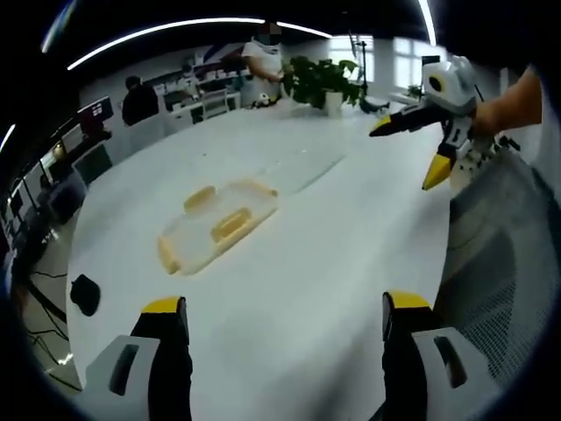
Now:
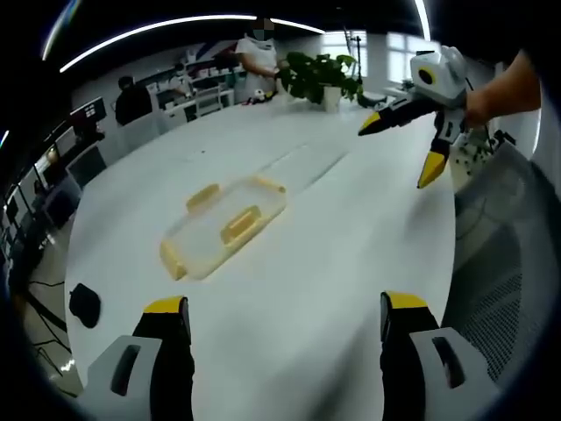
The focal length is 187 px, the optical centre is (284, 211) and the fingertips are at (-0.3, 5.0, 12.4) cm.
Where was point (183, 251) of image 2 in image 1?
[177, 248]
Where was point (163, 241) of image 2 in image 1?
[160, 238]
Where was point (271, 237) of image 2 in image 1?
[259, 237]
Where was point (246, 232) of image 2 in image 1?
[236, 232]
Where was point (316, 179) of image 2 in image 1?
[309, 183]
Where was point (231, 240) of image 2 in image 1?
[221, 239]
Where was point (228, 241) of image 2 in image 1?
[218, 240]
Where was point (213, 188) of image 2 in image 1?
[210, 189]
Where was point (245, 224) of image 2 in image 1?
[235, 224]
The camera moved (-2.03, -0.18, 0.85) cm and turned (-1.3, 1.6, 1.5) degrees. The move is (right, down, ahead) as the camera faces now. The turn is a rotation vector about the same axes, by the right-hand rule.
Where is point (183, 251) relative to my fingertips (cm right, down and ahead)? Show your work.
In image 1: (177, 248)
Lens distortion: too large to triangulate
Depth ≈ 21.7 cm
Right of the camera ≈ -13.4 cm
Down from the camera ≈ 5.3 cm
From the fingertips = (right, down, depth) − fingertips = (-13.4, 5.3, 21.7) − (-0.3, 5.0, 12.4) = (-13.1, 0.3, 9.3) cm
Between the fingers? no
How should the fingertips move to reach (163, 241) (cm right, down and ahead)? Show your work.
In image 1: (160, 238)
Lens distortion: too large to triangulate
Depth ≈ 21.6 cm
Right of the camera ≈ -16.8 cm
Down from the camera ≈ 4.2 cm
From the fingertips = (right, down, depth) − fingertips = (-16.8, 4.2, 21.6) − (-0.3, 5.0, 12.4) = (-16.5, -0.8, 9.2) cm
Between the fingers? no
